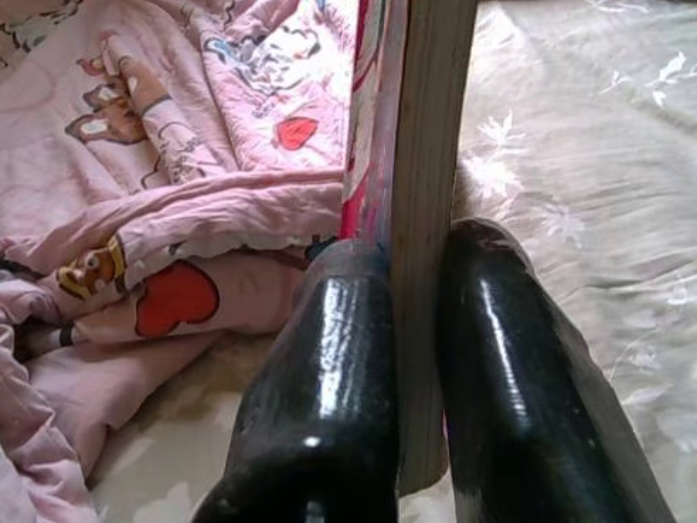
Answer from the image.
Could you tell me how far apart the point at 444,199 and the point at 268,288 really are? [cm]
39.8 cm
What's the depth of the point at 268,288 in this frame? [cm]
46.7 cm
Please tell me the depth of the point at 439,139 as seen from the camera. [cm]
7.6 cm
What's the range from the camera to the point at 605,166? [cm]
57.4 cm
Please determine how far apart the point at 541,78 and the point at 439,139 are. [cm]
72.2 cm
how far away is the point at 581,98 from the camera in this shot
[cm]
67.1 cm
